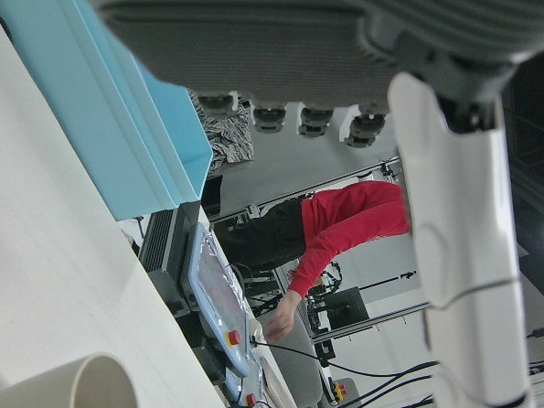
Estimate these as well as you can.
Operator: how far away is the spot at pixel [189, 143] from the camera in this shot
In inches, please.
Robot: 30.6
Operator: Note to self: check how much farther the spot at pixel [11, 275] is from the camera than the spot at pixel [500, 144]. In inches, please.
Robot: 11.8
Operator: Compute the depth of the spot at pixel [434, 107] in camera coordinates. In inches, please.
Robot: 2.9
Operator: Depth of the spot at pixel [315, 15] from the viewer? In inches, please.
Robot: 2.9
